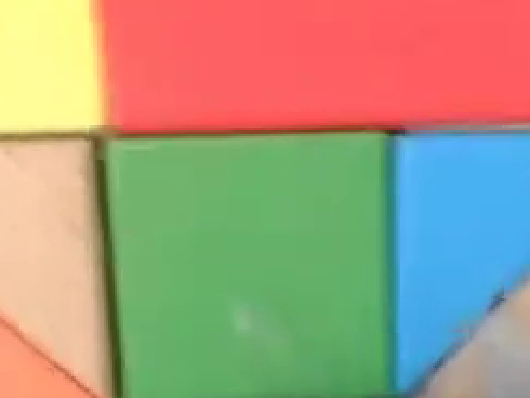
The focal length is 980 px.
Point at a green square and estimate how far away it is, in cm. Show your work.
Pixel: (249, 241)
Opposite edges: (113, 275), (390, 267)
Size in pixels = √((390 − 113)² + (275 − 267)²) = 277 px
Physical size ≈ 3.5 cm
Distance from the camera = focal length × physical size / size in pixels = 980 × 3.5 / 277 = 12.4 cm
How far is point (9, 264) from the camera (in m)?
0.123
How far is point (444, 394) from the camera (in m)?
0.133
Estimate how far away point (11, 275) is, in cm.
12.4
